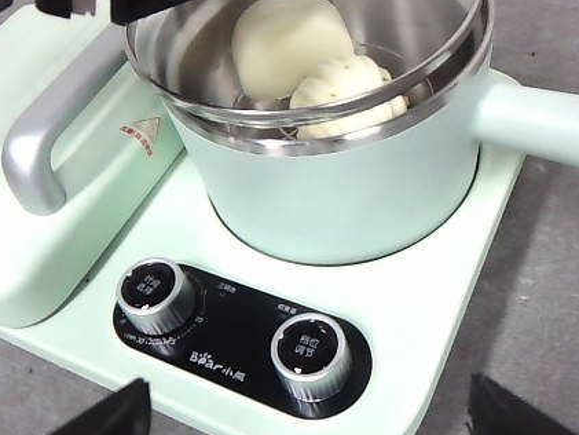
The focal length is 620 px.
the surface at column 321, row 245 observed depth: 29.7 cm
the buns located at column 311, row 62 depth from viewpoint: 32.1 cm
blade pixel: not in view
